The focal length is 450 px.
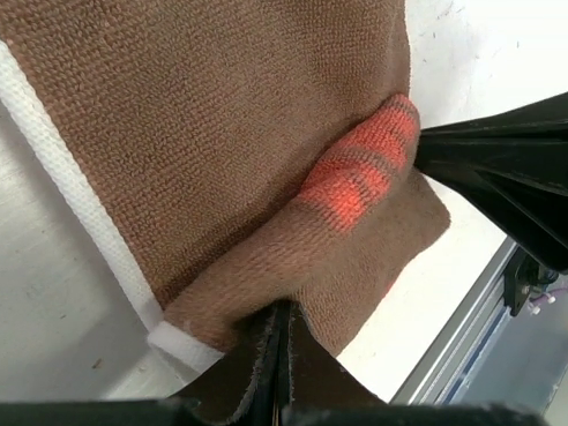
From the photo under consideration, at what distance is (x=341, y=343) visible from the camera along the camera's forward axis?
16.3cm

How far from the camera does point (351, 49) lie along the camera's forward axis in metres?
0.144

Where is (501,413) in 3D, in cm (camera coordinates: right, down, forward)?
(1.6, 1.5, 3.2)

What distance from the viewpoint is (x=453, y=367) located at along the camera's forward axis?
351 mm

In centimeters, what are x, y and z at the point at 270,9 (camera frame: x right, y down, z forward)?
(-0.3, -5.6, 12.5)

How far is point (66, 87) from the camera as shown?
96 mm

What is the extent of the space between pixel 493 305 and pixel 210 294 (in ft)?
1.121

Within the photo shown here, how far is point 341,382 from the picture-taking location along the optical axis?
0.265ft

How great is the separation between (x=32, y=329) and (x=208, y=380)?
0.197ft

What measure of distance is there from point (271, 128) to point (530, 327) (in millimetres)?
494

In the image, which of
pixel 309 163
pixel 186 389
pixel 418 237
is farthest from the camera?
pixel 418 237

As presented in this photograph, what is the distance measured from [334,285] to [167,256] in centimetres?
6.1

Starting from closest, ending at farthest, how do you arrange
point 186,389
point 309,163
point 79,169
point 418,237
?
point 186,389, point 79,169, point 309,163, point 418,237

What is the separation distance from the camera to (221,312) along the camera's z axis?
120 millimetres

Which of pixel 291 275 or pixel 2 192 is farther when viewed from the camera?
pixel 291 275

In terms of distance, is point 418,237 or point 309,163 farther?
point 418,237

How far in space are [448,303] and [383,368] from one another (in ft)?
0.268

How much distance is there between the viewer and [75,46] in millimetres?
95

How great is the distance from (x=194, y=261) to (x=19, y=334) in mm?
47

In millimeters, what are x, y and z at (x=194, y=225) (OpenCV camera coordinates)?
(-25, 4, 126)

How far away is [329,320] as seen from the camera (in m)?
0.156

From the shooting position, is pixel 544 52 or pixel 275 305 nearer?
pixel 275 305

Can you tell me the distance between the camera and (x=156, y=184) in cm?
11.5
